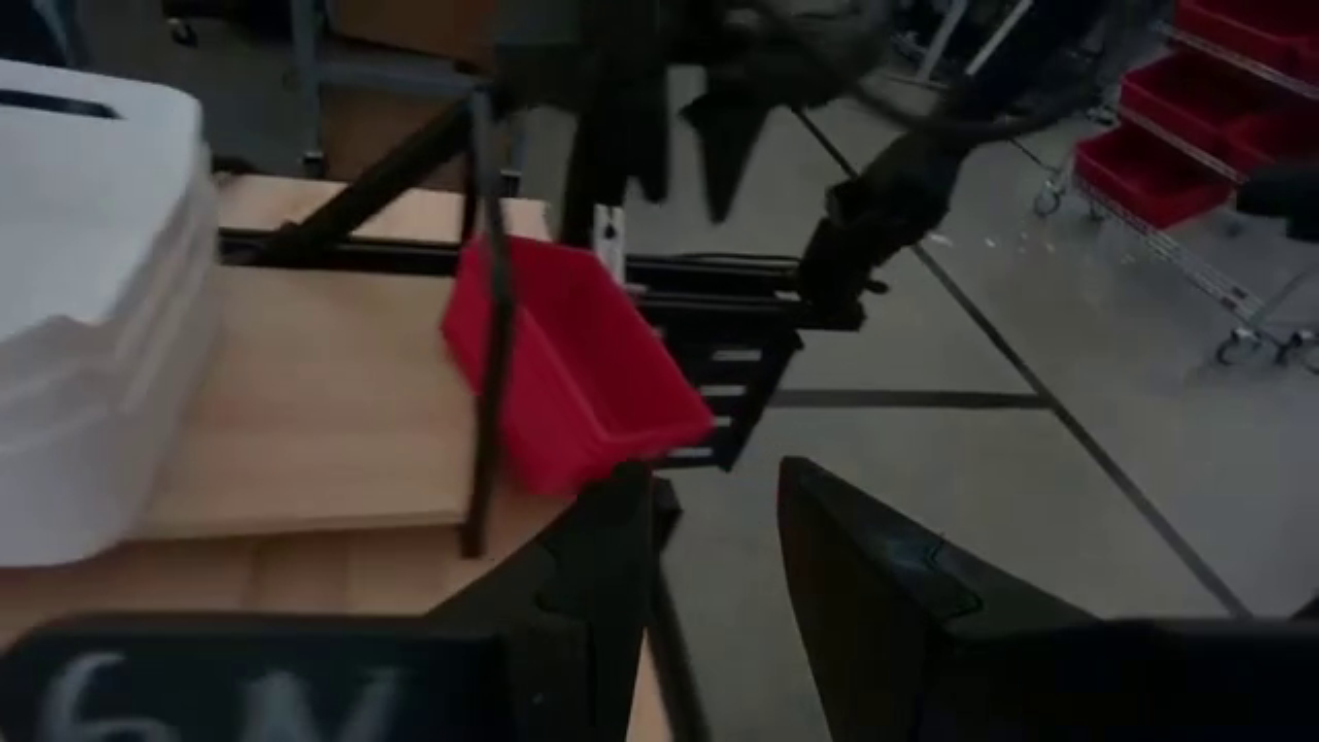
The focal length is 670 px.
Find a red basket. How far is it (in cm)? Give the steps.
Location: (1134, 167)
Edges: (1086, 140), (1202, 211)
Apparent size = √((1202 - 1086)² + (211 - 140)²) = 136 px
Physical size ≈ 58.9 cm
Distance from the camera = focal length × physical size / apparent size = 670 × 58.9 / 136 = 290.2 cm
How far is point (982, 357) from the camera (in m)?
2.283
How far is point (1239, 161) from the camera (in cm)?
247.4
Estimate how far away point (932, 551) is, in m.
0.073
